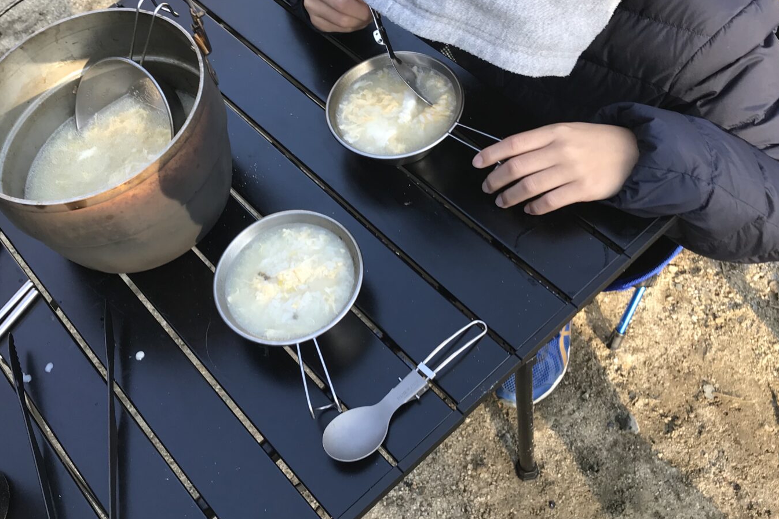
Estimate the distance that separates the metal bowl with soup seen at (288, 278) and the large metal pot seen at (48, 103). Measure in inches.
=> 9.9 in or so.
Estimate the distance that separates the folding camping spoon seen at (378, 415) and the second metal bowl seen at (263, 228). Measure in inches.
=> 7.2 in or so.
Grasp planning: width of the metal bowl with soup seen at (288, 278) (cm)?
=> Somewhere near 12.7 cm.
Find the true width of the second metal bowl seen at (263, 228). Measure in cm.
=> 12.5 cm, roughly.
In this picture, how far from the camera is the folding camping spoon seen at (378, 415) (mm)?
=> It's 647 mm away.
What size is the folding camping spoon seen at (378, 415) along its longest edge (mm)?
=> Probably 153 mm.
